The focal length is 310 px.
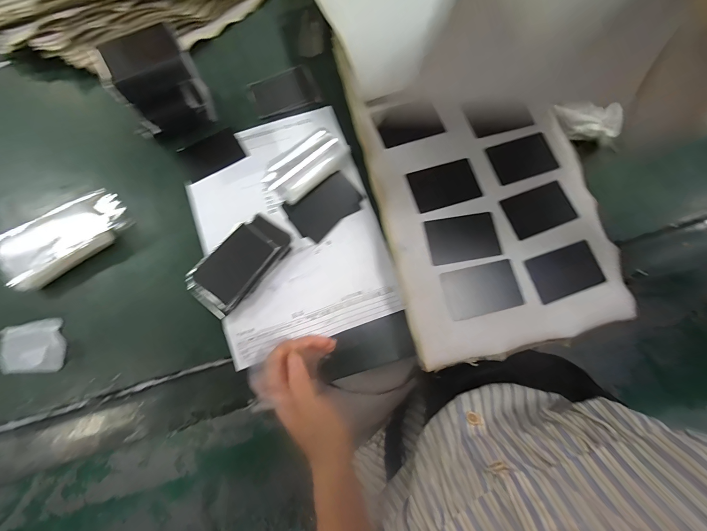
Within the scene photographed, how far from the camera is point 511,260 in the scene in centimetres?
35.5

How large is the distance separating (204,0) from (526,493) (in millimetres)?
674

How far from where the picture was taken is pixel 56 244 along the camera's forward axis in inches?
14.17

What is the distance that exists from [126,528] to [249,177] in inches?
47.37

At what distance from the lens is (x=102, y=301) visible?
1.189ft

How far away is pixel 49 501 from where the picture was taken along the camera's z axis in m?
0.959

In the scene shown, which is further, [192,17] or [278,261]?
[192,17]

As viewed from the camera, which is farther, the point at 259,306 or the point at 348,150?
the point at 348,150

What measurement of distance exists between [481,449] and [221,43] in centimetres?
60.6

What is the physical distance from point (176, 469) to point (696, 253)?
4.381ft

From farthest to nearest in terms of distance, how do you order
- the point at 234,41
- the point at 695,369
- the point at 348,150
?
1. the point at 695,369
2. the point at 234,41
3. the point at 348,150

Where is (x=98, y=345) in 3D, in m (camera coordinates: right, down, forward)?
(-0.285, 0.090, 0.350)

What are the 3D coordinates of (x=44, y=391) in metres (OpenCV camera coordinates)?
(-0.340, 0.138, 0.343)

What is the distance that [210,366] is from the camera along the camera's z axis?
0.367 metres

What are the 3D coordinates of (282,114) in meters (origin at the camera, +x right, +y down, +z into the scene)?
(-0.097, -0.208, 0.430)

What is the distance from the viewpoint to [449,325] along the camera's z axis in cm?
33.7

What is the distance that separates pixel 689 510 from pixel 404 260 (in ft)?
0.856

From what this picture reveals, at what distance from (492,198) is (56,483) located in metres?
1.446

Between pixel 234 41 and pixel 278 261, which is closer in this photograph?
pixel 278 261

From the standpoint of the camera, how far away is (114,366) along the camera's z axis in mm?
348

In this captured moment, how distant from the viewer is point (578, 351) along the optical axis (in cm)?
112.3

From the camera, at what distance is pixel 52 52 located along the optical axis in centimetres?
40.6

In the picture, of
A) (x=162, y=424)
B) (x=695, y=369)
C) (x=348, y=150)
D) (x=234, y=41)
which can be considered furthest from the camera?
(x=695, y=369)
